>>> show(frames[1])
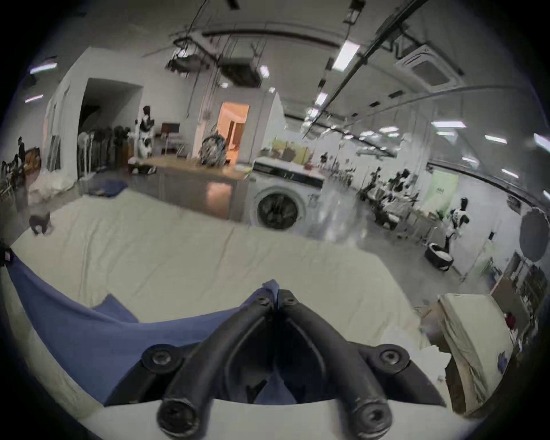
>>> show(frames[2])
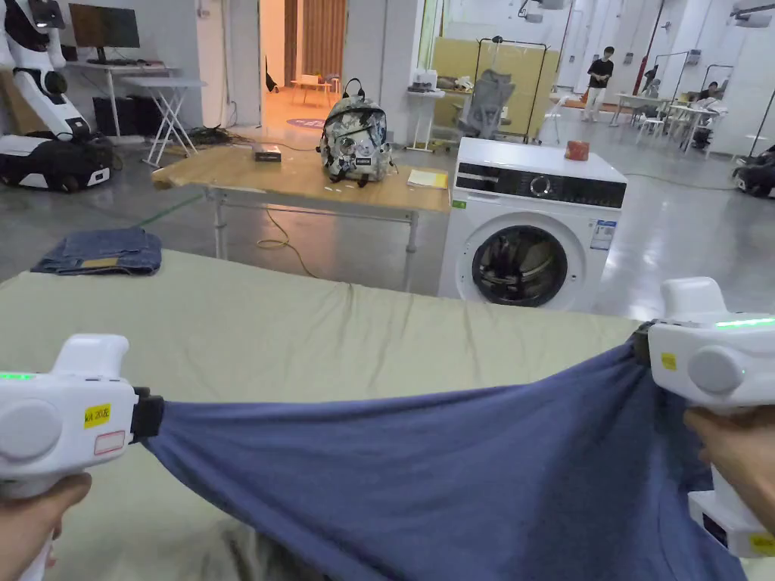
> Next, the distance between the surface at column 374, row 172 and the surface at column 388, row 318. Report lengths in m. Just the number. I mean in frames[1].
6.6
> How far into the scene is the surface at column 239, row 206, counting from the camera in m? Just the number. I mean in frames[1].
1.4
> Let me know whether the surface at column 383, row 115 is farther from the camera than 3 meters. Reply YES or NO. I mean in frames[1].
YES.
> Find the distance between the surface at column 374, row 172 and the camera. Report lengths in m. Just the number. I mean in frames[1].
5.6
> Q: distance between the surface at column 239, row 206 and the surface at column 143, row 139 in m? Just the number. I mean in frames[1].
3.2
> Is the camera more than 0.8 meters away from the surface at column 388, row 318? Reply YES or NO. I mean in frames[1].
NO.
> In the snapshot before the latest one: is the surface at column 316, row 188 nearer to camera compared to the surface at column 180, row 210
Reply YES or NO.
NO.
